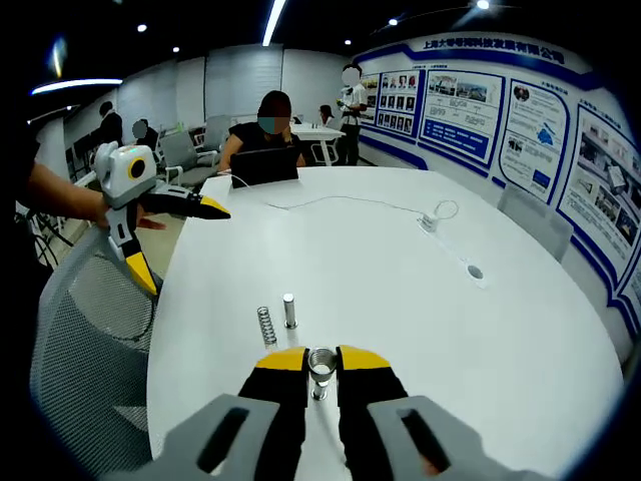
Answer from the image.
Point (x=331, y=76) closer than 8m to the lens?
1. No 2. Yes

2.

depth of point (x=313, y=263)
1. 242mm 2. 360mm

2.

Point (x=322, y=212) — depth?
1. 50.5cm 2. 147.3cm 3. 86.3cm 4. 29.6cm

1.

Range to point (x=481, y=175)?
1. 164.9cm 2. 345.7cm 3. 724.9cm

1.

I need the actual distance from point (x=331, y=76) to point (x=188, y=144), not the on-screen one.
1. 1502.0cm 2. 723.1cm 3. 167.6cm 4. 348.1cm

4.

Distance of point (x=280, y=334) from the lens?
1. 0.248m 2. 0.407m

1.

